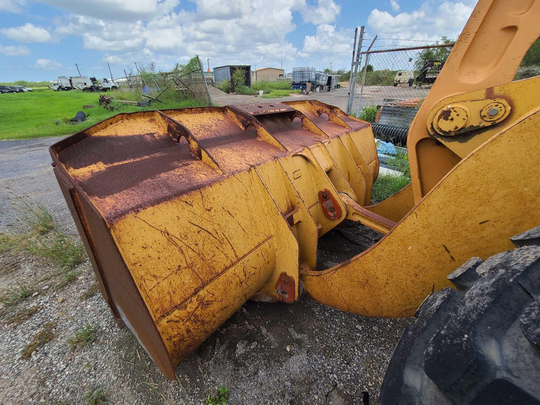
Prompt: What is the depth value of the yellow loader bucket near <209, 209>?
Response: 2.26 m

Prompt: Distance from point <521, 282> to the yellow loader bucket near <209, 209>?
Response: 1.99 m

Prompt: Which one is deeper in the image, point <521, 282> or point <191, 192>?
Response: point <191, 192>

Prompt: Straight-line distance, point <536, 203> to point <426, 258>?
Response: 0.71 m

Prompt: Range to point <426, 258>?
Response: 2.11 m

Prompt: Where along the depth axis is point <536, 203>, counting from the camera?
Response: 1.84 m

